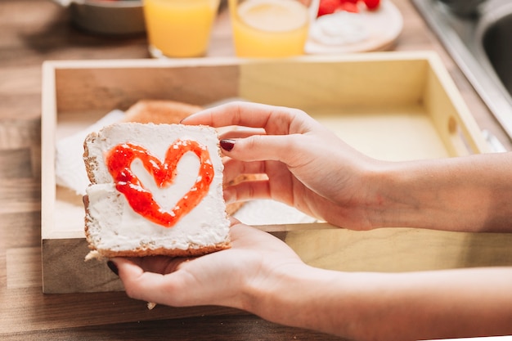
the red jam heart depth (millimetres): 667
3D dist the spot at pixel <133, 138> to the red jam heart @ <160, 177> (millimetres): 41
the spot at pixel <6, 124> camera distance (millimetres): 846
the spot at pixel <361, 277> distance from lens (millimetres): 624
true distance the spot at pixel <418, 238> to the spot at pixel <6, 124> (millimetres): 387
